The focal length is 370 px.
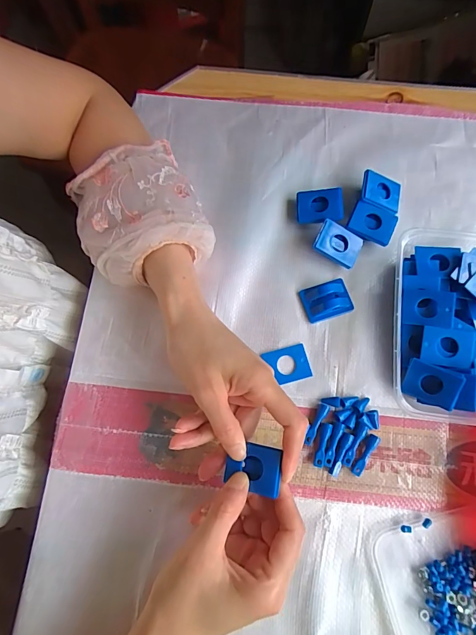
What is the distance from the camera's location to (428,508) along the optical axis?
308 mm

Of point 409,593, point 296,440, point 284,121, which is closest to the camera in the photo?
point 296,440

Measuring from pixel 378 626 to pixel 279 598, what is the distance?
0.381 ft

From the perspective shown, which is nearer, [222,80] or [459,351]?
[459,351]

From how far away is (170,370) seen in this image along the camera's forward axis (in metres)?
0.340

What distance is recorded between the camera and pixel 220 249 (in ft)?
1.212

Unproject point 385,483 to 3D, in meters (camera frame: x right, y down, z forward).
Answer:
(0.126, 0.142, 0.313)

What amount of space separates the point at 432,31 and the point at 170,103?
92.6 cm

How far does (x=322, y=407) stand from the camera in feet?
1.073

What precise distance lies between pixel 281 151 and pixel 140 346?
0.825ft

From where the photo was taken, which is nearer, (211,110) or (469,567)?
(469,567)

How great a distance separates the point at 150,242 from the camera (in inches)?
11.46

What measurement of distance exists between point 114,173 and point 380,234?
24.8 cm

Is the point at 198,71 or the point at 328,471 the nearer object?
the point at 328,471

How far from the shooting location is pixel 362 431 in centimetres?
31.7

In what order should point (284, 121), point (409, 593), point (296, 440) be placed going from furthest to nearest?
point (284, 121) → point (409, 593) → point (296, 440)

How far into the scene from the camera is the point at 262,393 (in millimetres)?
269

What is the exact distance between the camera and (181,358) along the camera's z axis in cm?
28.1

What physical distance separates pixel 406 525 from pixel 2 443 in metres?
0.342

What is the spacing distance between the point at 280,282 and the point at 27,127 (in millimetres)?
252

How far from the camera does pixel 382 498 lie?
0.309 meters

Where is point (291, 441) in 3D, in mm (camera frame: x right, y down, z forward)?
(38, 90, 266)

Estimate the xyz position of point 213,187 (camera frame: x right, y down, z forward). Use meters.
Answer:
(-0.025, -0.136, 0.387)
